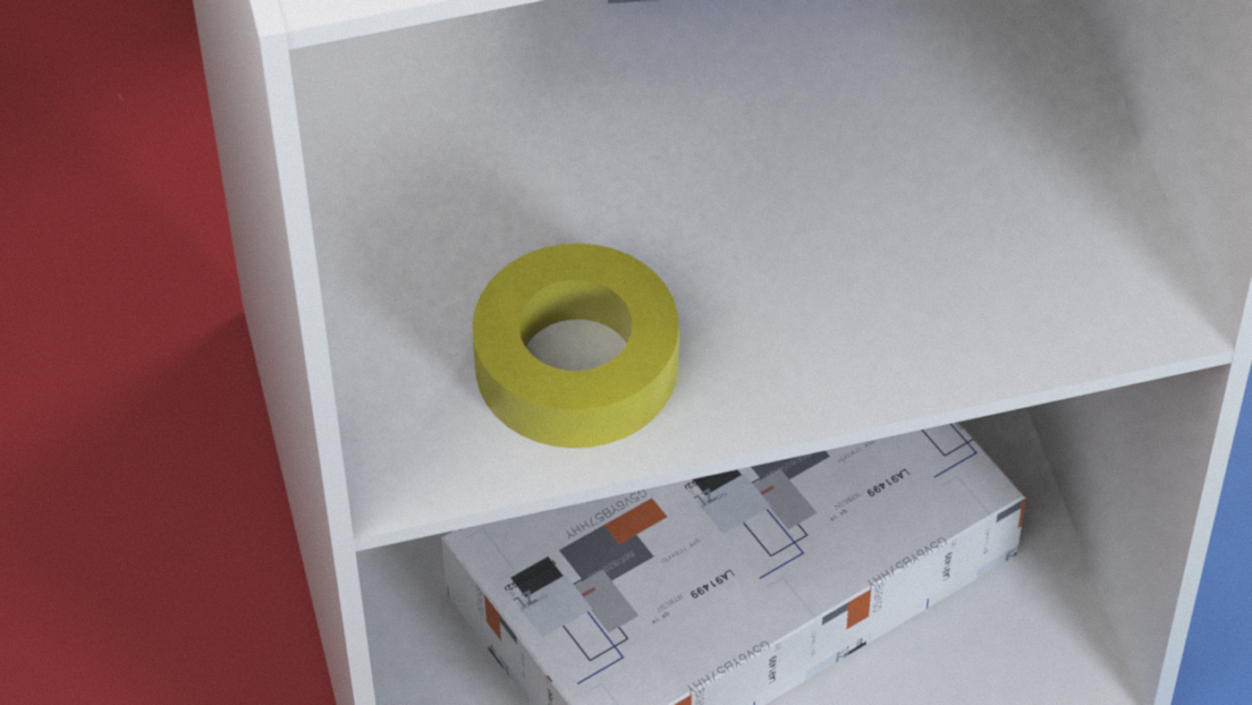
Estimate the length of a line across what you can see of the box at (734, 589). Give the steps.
Actual size ≈ 18.8 cm
Opposite edges: (485, 644), (1020, 528)
Size in the image = sqrt((1020 - 485)^2 + (644 - 528)^2) = 547 px
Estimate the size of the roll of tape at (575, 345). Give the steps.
Actual size ≈ 5.8 cm
Opposite edges: (473, 345), (678, 345)
Size in the image = 678 - 473 = 205 px
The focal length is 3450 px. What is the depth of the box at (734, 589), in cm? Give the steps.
Distance = focal length * actual size / size in the image = 3450 * 18.8 / 547 = 118.6 cm
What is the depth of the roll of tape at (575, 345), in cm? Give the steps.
Distance = focal length * actual size / size in the image = 3450 * 5.8 / 205 = 97.6 cm
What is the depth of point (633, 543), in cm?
115.9
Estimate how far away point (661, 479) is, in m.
0.968
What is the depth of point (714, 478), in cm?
117.4
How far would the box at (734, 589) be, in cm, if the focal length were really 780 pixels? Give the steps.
Distance = focal length * actual size / size in the image = 780 * 18.8 / 547 = 26.8 cm
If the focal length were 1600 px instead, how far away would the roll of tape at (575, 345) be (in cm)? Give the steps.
Distance = focal length * actual size / size in the image = 1600 * 5.8 / 205 = 45.3 cm
